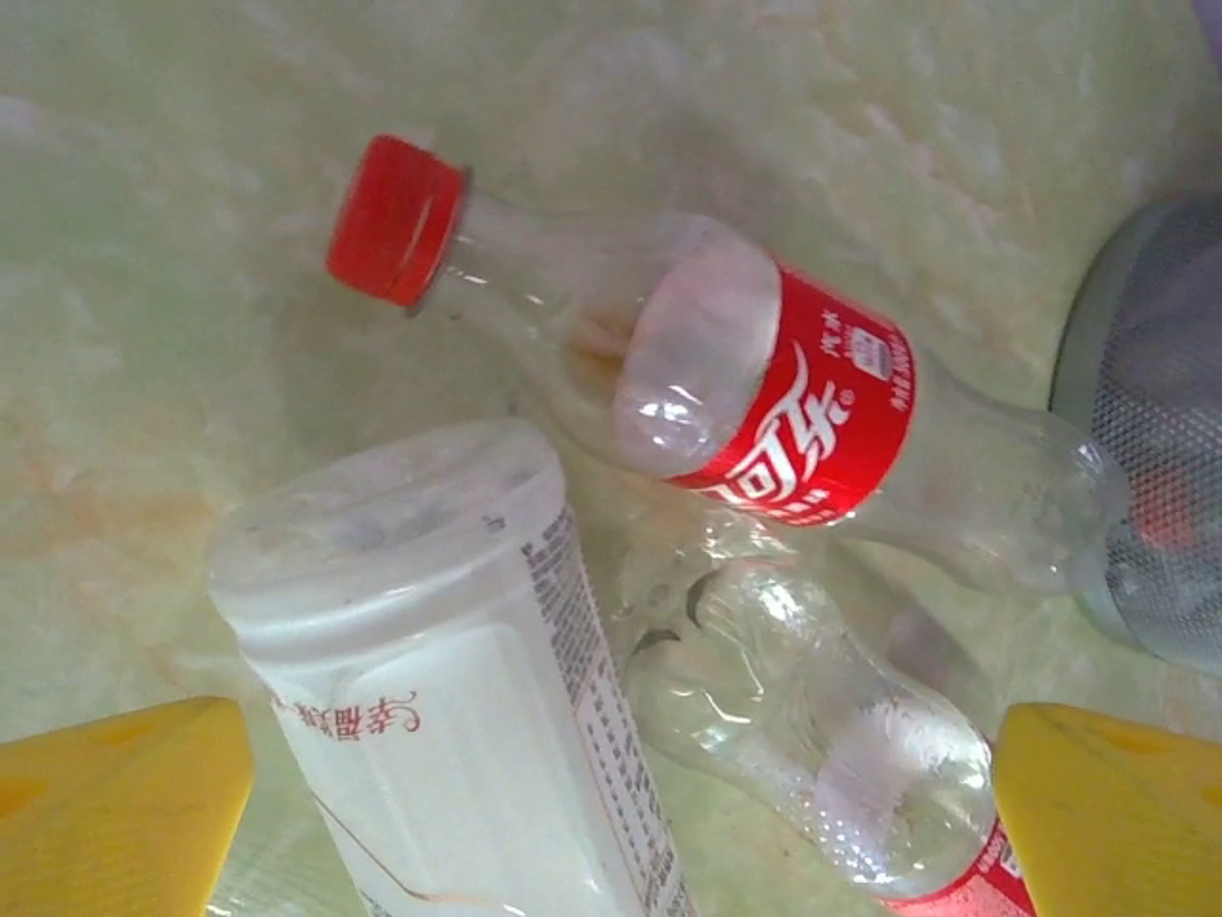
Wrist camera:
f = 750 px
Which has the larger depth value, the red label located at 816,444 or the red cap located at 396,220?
the red label
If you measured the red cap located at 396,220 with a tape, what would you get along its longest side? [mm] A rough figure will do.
28 mm
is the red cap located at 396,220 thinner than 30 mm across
yes
